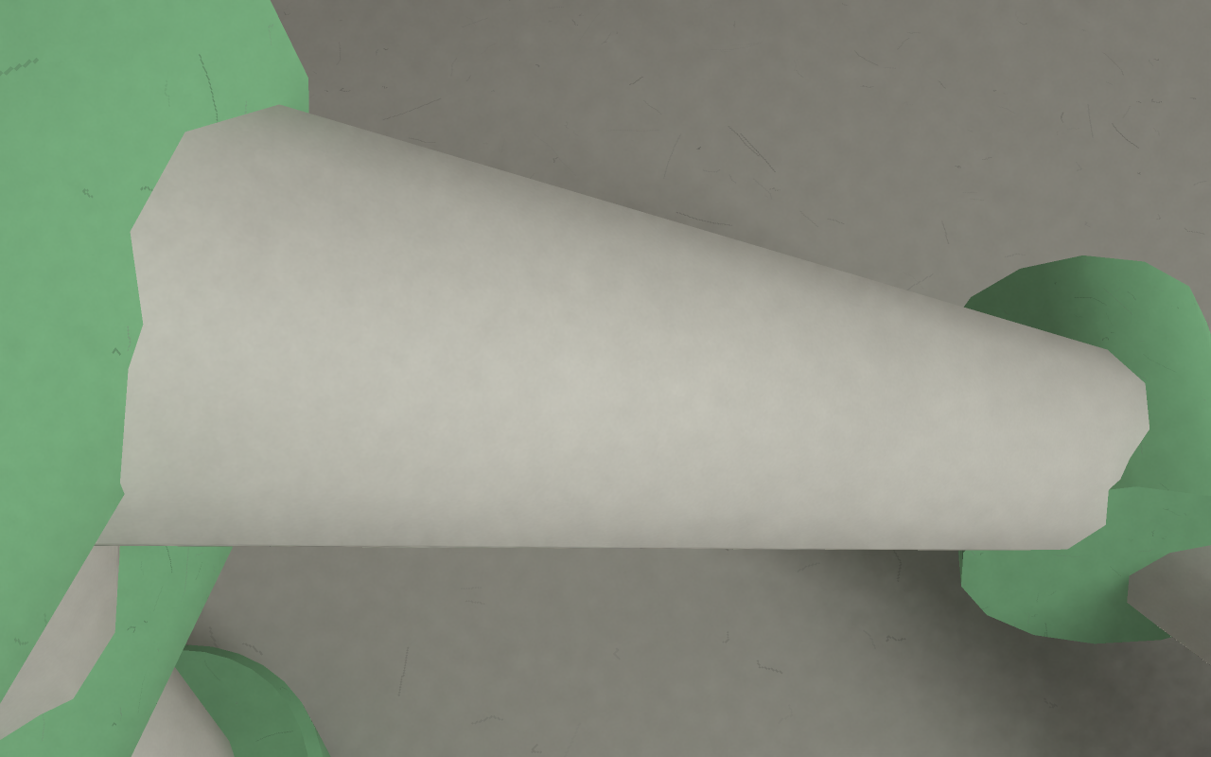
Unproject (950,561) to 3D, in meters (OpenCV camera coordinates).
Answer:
(0.146, 0.078, 0.416)

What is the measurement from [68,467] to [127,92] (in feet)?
0.144

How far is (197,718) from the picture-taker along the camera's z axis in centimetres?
28.6

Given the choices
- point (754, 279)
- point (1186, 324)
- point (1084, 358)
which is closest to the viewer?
point (754, 279)

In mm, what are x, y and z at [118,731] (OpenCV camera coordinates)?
(-108, 78, 217)

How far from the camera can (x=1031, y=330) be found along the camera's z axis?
28.2 cm

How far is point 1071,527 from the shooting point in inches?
11.27

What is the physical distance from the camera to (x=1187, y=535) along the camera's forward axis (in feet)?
0.962

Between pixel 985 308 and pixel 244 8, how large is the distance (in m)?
0.293

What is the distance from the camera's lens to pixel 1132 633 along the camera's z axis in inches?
13.30

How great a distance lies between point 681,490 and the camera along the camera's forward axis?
0.595 feet

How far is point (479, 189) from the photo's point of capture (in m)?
0.157

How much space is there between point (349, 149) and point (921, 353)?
13.8 cm

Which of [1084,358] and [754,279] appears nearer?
[754,279]

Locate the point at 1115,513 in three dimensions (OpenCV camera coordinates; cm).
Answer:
(15.2, 4.0, 29.1)

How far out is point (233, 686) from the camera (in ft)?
1.118

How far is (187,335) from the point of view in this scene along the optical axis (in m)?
0.119

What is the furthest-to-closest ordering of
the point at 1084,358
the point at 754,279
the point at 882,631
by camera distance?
the point at 882,631 → the point at 1084,358 → the point at 754,279

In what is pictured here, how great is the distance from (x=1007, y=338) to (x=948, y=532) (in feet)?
0.178

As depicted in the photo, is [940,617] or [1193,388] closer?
[1193,388]

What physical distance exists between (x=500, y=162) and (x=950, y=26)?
355 mm

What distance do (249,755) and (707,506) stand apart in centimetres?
21.9
